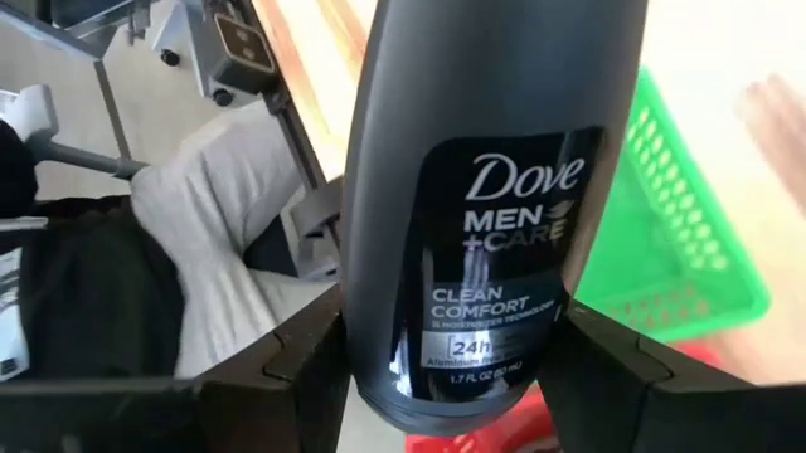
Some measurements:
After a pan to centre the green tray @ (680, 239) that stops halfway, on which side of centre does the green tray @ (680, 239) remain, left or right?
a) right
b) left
a
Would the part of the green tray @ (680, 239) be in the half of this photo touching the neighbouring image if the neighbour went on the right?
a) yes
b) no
a
